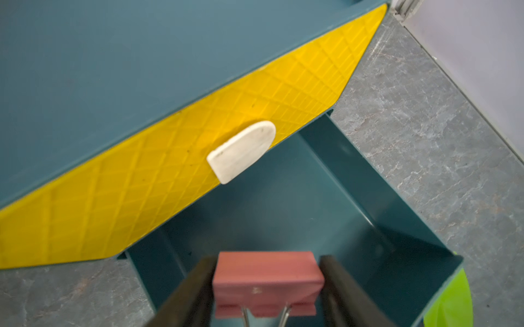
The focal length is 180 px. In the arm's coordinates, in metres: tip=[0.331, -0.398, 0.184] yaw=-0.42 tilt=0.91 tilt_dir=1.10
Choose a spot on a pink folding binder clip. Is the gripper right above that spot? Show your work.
Pink folding binder clip: pixel (266, 283)
Where the gripper would land: (263, 264)
Gap right in the picture: about 0.000 m
Gap up in the picture: about -0.004 m
Picture right, in the arm's axes = (cos(yaw), sin(yaw)) = (cos(-0.42), sin(-0.42)) = (0.913, -0.408)
Picture up, in the arm's axes = (-sin(yaw), cos(yaw)) = (0.408, 0.913)
Move = gap right * picture right + gap up * picture up = 0.000 * (0.913, -0.408) + (-0.004) * (0.408, 0.913) = (-0.002, -0.004) m
New position = tip + move = (0.331, -0.398) + (-0.002, -0.004) = (0.329, -0.402) m
Distance to move = sqrt((-0.002)^2 + (-0.004)^2) = 0.004 m
Lined up (within 0.02 m)? 0.004 < 0.02, so yes
